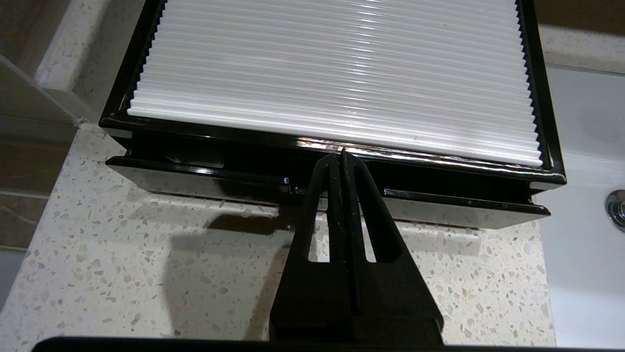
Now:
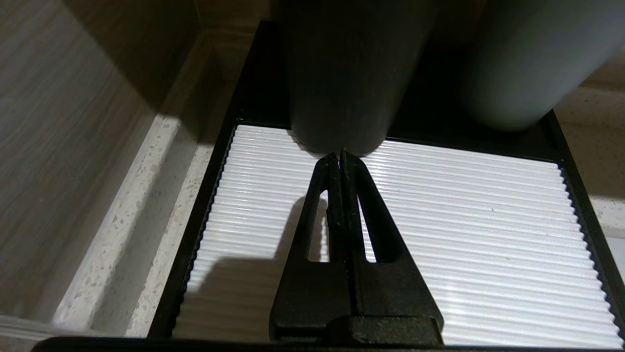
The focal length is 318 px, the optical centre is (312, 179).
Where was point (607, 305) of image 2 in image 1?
[522, 59]
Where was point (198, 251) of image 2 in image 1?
[162, 10]
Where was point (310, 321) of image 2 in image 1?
on the gripper
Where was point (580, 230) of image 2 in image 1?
[514, 8]
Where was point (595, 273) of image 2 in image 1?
[519, 38]
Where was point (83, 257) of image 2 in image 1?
[55, 32]
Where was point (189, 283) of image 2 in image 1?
[155, 33]
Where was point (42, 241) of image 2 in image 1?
out of view
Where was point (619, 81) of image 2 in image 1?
out of view
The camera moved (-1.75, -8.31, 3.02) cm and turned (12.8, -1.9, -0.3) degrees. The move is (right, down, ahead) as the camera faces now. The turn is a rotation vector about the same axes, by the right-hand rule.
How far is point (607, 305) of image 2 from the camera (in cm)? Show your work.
In image 1: (522, 59)
Lens distortion: small
Corrected for the turn = (522, 59) rotated by (-12.8, 1.9, 0.3) degrees = (526, 134)
Parallax in y = 134 - 305 = -171 px
Pixels from centre = 134 - 179 = -45 px
Depth = (focal length * move down - pixels from centre * move ahead) / parallax = (318 * (-8.31) - (-45) * 3.02) / (-171) = (-2642.58 - (-135.9)) / (-171) = -2506.68 / (-171) = 14.7 cm
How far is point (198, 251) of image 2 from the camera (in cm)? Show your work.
In image 1: (162, 10)
Lens distortion: small
Corrected for the turn = (162, 10) rotated by (-12.8, 1.9, 0.3) degrees = (187, 94)
Parallax in y = 94 - 251 = -157 px
Pixels from centre = 94 - 179 = -85 px
Depth = (focal length * move down - pixels from centre * move ahead) / parallax = (318 * (-8.31) - (-85) * 3.02) / (-157) = (-2642.58 - (-256.7)) / (-157) = -2385.88 / (-157) = 15.2 cm
